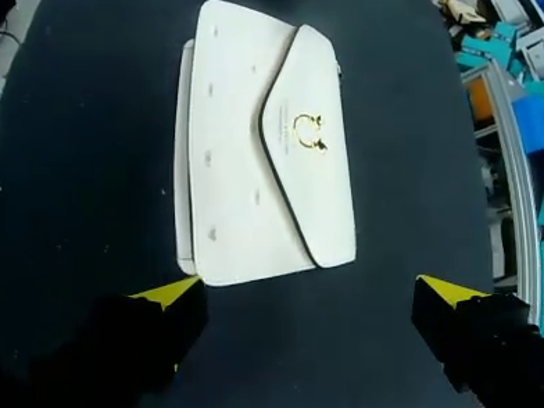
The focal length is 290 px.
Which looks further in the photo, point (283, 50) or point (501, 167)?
point (501, 167)

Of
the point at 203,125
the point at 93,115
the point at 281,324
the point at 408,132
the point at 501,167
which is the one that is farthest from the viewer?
the point at 501,167

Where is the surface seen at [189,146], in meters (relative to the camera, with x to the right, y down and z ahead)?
(-0.050, -0.033, 0.168)

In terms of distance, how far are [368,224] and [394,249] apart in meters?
0.049

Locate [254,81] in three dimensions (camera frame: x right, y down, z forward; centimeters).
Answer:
(-1.3, -8.4, 19.0)

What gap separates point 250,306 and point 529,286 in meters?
0.922

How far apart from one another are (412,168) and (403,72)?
15.5 cm

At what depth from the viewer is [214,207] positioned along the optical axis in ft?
0.560

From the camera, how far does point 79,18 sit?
7.36 inches

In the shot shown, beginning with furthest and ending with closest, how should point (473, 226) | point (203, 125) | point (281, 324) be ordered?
point (473, 226) > point (281, 324) > point (203, 125)

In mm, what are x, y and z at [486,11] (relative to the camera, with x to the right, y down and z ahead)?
(2230, -2002, 1972)

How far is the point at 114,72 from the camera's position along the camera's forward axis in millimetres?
203

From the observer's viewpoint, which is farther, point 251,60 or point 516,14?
point 516,14

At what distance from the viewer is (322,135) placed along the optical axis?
212 millimetres

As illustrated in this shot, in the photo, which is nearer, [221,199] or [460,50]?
[221,199]

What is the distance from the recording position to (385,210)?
0.309m

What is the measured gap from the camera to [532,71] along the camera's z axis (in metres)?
1.567

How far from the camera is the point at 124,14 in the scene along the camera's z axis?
0.682 feet

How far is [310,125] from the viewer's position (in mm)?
206

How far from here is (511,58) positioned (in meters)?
1.383

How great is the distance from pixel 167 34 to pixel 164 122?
0.091 m

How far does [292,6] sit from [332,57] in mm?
132

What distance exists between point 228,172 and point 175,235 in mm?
73
